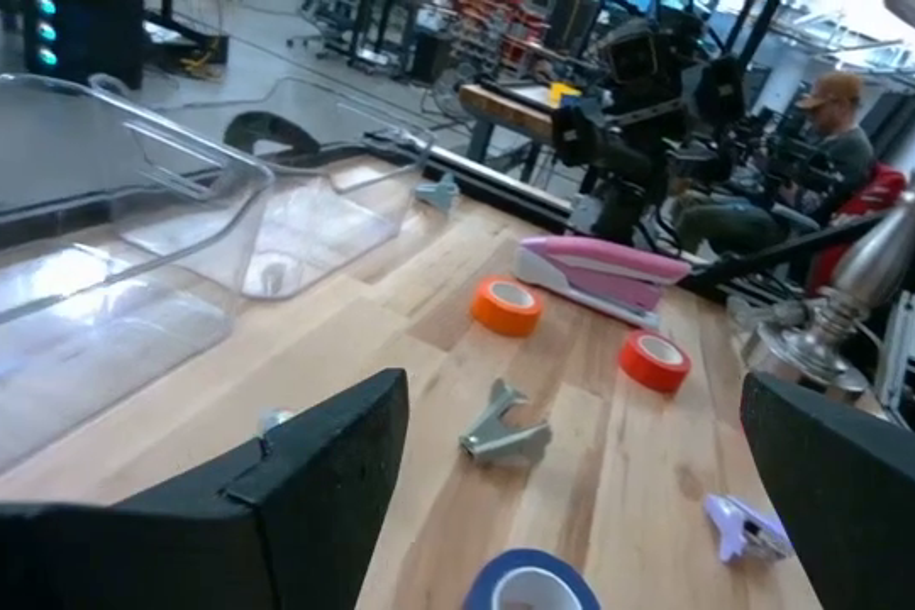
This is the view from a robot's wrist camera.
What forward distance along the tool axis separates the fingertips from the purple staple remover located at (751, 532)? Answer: 17.4 centimeters along the approach axis.
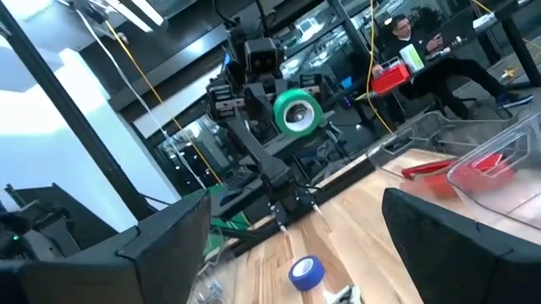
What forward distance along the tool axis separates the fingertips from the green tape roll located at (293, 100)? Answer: 26.1 centimeters along the approach axis.
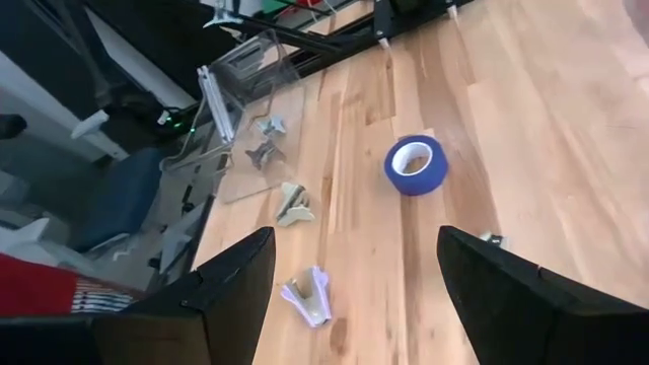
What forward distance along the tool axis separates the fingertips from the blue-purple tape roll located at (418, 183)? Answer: 21.3 centimeters along the approach axis.
